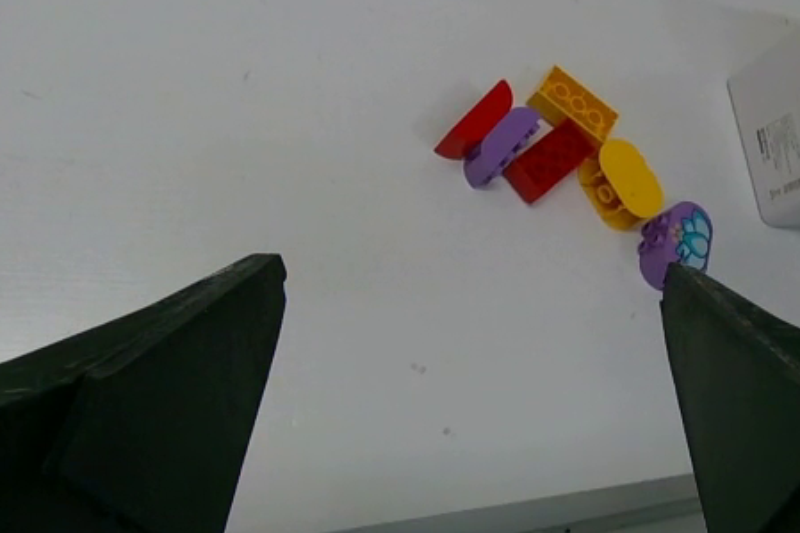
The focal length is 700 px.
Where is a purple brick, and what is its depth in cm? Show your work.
Pixel: (494, 154)
Opposite edges: (468, 181), (533, 110)
Size in pixels = sqrt((533 - 468)^2 + (181 - 110)^2) = 96 px
Physical size ≈ 6.7 cm
Depth = focal length * physical size / size in pixels = 700 * 6.7 / 96 = 48.9 cm
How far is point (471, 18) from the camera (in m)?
0.531
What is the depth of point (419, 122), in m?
0.481
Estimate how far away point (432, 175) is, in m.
0.470
